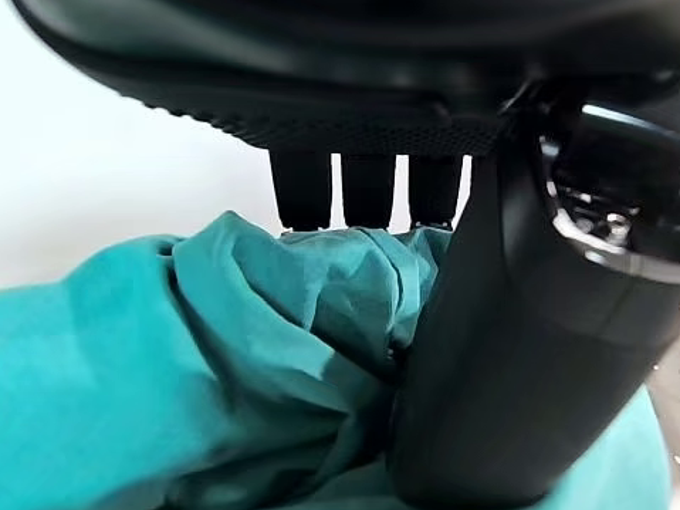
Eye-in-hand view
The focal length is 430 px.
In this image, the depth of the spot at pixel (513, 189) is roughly 6.2 cm.
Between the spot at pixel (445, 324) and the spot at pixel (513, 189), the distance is 2.9 cm.
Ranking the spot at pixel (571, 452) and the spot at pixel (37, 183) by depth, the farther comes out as the spot at pixel (37, 183).
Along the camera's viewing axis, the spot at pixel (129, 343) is 10.3 cm out.
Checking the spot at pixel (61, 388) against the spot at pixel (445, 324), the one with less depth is the spot at pixel (445, 324).
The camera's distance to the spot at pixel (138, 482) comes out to 9.6 cm.
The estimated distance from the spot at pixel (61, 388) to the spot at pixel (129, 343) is 1.5 cm.
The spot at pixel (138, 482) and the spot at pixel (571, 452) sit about 8.6 cm from each other.
